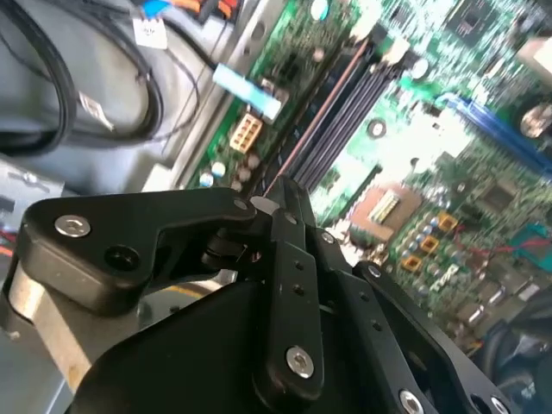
Please report the distance between the lens and point column 186, row 72. I need it in cm. -> 18.5 cm.
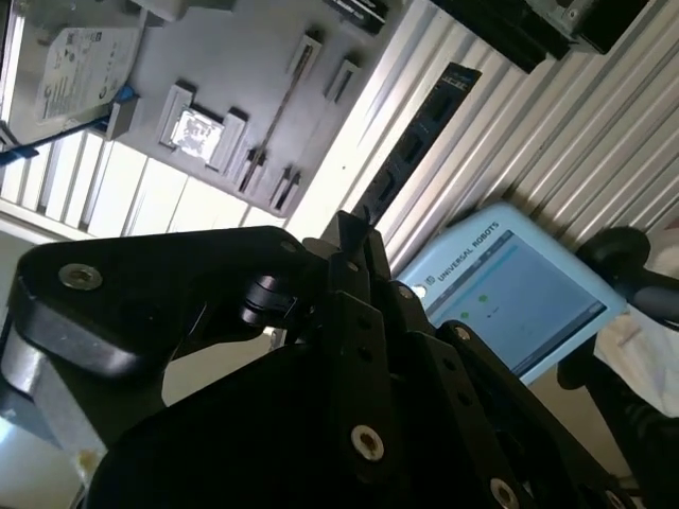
Please report the distance between the lens and point column 397, row 80. I need it in cm. -> 36.1 cm.
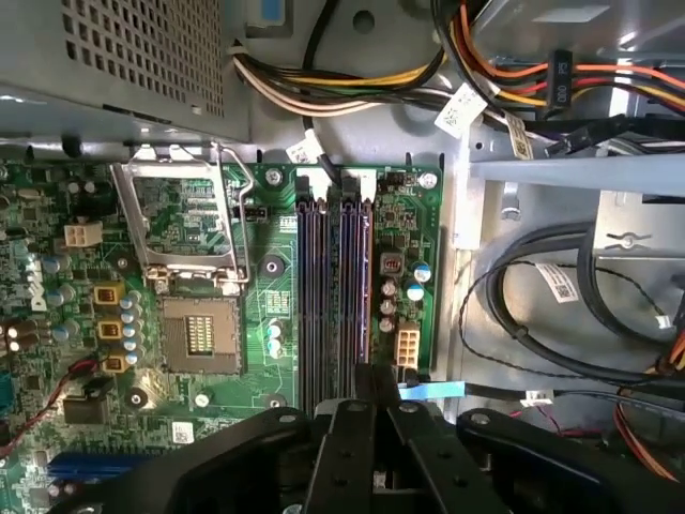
Please report the distance between the lens and point column 462, row 119. I need it in cm. -> 16.8 cm.
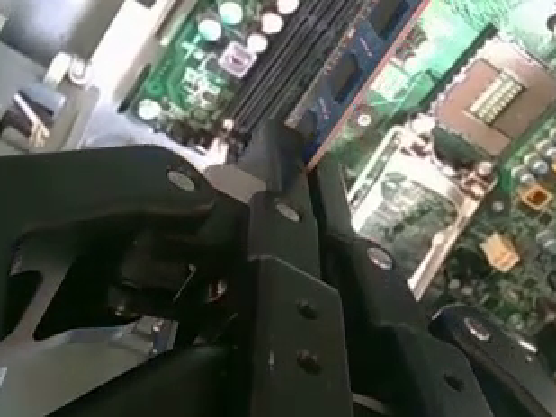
Please report the distance between the lens and point column 85, row 177. I need it in cm. -> 9.7 cm.
